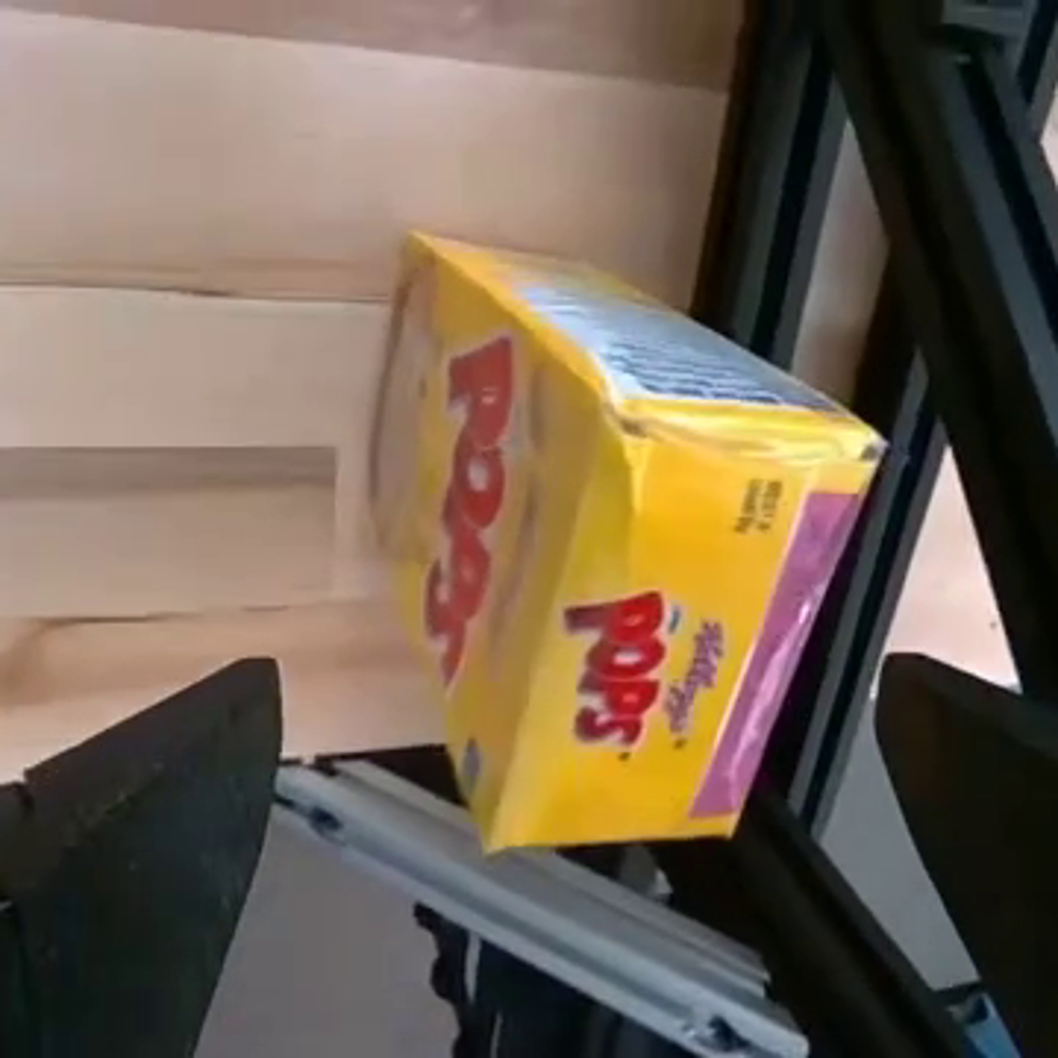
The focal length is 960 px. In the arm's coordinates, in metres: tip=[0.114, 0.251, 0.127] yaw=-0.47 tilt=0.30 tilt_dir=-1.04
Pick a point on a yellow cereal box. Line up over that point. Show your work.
Yellow cereal box: at (621, 474)
Where the gripper would land: (541, 596)
Gap right in the picture ≈ 0.008 m
Gap up in the picture ≈ 0.020 m
Picture right, in the arm's axes = (cos(yaw), sin(yaw)) = (cos(-0.47), sin(-0.47)) = (0.892, -0.453)
Picture up, in the arm's axes = (-sin(yaw), cos(yaw)) = (0.453, 0.892)
Move = gap right * picture right + gap up * picture up = 0.008 * (0.892, -0.453) + 0.020 * (0.453, 0.892) = (0.016, 0.014) m
New position = tip + move = (0.114, 0.251) + (0.016, 0.014) = (0.130, 0.265) m
Length of the move = sqrt(0.016^2 + 0.014^2) = 0.021 m
Lined up to begin with (within 0.02 m)? 0.021 >= 0.02, so no
